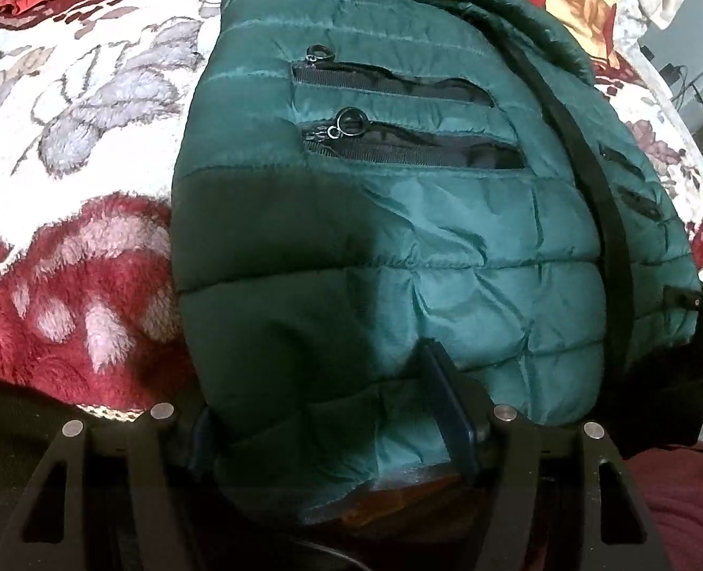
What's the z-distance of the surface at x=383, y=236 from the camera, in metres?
0.114 metres
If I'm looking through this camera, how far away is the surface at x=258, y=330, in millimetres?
94 millimetres
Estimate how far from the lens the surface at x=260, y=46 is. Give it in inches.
4.8 inches
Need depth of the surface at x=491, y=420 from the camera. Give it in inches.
2.9 inches
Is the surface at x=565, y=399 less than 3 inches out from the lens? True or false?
false
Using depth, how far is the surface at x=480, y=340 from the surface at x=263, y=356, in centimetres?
8.0 centimetres
